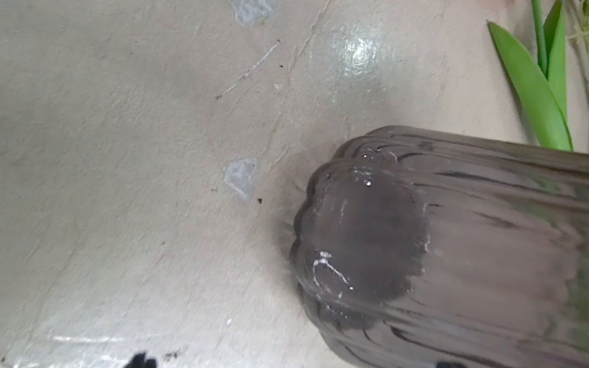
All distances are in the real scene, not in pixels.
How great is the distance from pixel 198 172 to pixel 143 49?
50 mm

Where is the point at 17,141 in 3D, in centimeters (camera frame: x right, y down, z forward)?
(-9.3, -1.4, 14.7)

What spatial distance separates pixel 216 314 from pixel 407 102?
0.452 feet

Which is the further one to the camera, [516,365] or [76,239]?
[76,239]

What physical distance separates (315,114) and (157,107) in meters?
0.072

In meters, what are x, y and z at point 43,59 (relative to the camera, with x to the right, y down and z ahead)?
(-0.087, -0.041, 0.149)

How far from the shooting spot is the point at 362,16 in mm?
214

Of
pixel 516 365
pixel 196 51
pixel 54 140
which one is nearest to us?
pixel 516 365

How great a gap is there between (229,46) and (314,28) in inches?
1.75

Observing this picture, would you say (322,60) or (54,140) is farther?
(322,60)

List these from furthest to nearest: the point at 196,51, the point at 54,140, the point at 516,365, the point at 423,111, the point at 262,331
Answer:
the point at 423,111 → the point at 262,331 → the point at 196,51 → the point at 54,140 → the point at 516,365

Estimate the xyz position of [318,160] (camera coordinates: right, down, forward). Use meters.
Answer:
(0.011, -0.011, 0.206)

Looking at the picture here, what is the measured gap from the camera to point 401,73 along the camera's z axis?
22.9cm

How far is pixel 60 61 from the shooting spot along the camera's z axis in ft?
0.497

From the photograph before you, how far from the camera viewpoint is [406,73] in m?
0.230

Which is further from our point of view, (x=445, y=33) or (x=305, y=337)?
(x=445, y=33)

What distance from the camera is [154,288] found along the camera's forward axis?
173mm

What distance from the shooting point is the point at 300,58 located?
198mm

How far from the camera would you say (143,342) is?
17.2 cm

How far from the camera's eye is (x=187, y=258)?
0.586 feet

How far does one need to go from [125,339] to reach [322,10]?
15.6cm

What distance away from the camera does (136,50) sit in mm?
163

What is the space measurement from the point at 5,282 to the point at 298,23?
0.147 meters
